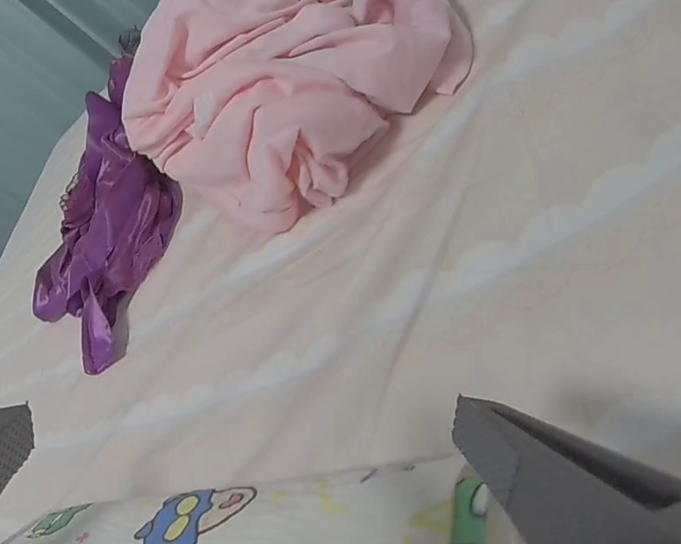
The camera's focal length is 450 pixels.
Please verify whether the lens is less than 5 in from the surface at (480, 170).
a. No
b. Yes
a.

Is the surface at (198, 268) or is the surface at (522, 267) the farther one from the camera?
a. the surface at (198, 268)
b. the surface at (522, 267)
a.

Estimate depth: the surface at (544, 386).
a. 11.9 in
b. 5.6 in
b.

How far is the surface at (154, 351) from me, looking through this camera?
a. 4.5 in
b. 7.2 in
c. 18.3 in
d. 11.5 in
d.

